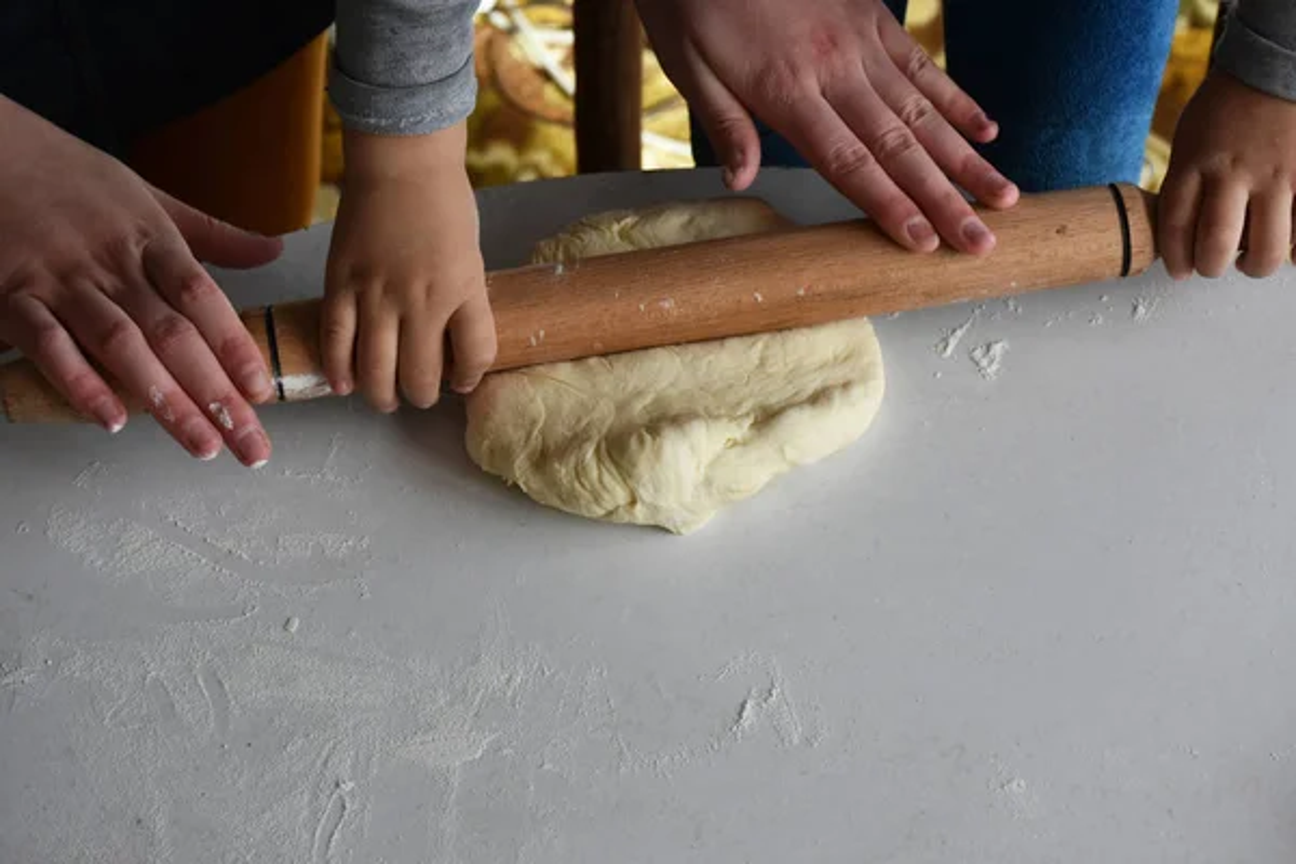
Input: What is the distance between the camera and the black ring on rolling pin at (273, 353)? Round it.
Output: Looks like 104 cm.
Input: depth from camera for the raw dough
Round it.
Output: Looks like 105 cm.
Input: How far away from the viewer does the surface at (543, 439) sit? Round it.
Output: 104 cm or so.
Input: If I'm looking through this camera, how far away is the surface at (912, 70)? Round it.
Output: About 116 cm.
Input: Find the distance between the surface at (867, 640) and the camera. Round it.
Output: I'd say 100 cm.
Input: So how far away from us is the surface at (638, 376) in this picture? Round it.
Output: 106 cm.
